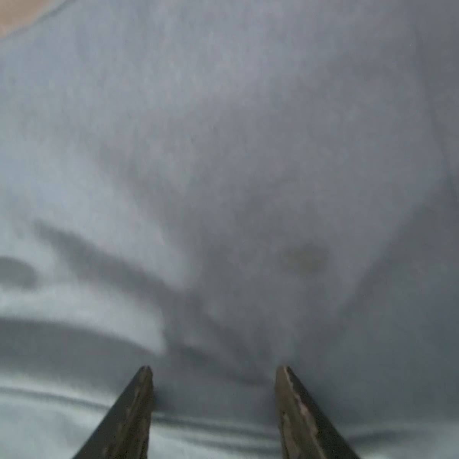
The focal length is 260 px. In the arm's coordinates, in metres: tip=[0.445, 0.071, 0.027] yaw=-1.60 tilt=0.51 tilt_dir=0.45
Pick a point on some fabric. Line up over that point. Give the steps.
Fabric: pixel (213, 192)
Going straight down, the gripper lands at: (217, 370)
Gap right in the image ≈ -0.002 m
Gap up in the image ≈ 0.064 m
Image right, in the arm's axes = (cos(yaw), sin(yaw)) = (cos(-1.60), sin(-1.60)) = (-0.029, -1.000)
Image up, in the arm's axes = (-sin(yaw), cos(yaw)) = (1.000, -0.029)
Move = gap right * image right + gap up * image up = -0.002 * (-0.029, -1.000) + 0.064 * (1.000, -0.029) = (0.064, 0.000) m
New position = tip + move = (0.445, 0.071) + (0.064, 0.000) = (0.509, 0.071) m
Length of the move = sqrt(0.064^2 + 0.000^2) = 0.064 m
Already lined up (within 0.02 m)? 0.064 >= 0.02, so no
